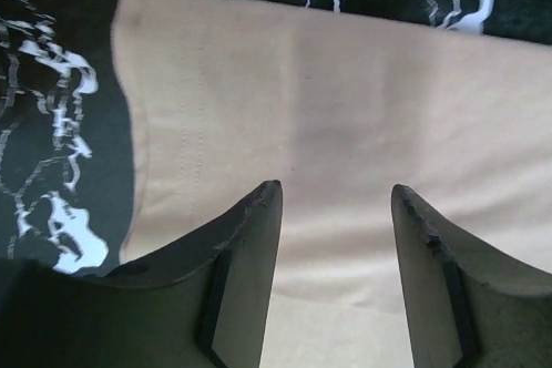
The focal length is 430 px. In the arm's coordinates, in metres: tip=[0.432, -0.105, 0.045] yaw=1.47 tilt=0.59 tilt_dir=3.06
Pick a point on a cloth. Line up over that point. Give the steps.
Cloth: pixel (351, 124)
Going straight down, the gripper lands at: (338, 165)
Gap right in the picture ≈ 0.005 m
Gap up in the picture ≈ 0.018 m
Picture right, in the arm's axes = (cos(yaw), sin(yaw)) = (cos(1.47), sin(1.47)) = (0.101, 0.995)
Picture up, in the arm's axes = (-sin(yaw), cos(yaw)) = (-0.995, 0.101)
Move = gap right * picture right + gap up * picture up = 0.005 * (0.101, 0.995) + 0.018 * (-0.995, 0.101) = (-0.017, 0.007) m
Target = tip + move = (0.432, -0.105) + (-0.017, 0.007) = (0.415, -0.098) m
Length of the move = sqrt((-0.017)^2 + 0.007^2) = 0.018 m
Lined up before moving (within 0.02 m)? 0.018 < 0.02, so yes
